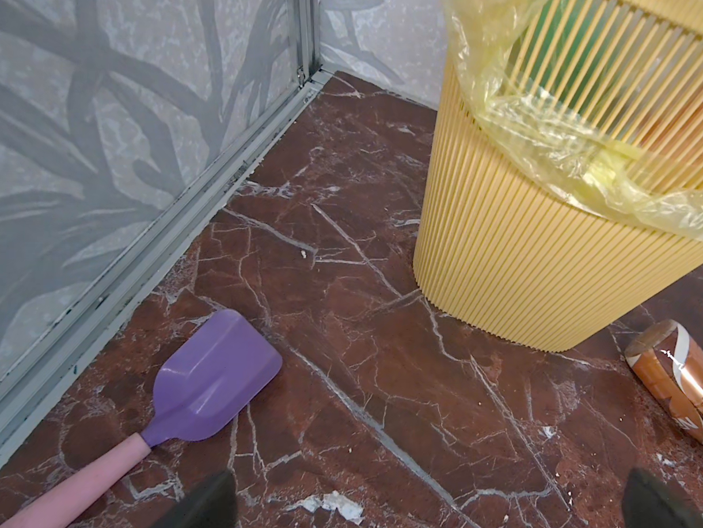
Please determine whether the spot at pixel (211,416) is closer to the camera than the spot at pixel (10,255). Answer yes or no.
yes
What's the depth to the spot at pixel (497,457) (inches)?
12.0
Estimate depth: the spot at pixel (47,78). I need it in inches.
13.3
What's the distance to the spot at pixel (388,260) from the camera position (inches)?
16.1
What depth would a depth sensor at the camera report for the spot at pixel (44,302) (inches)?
15.8
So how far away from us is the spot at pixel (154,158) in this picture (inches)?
17.8
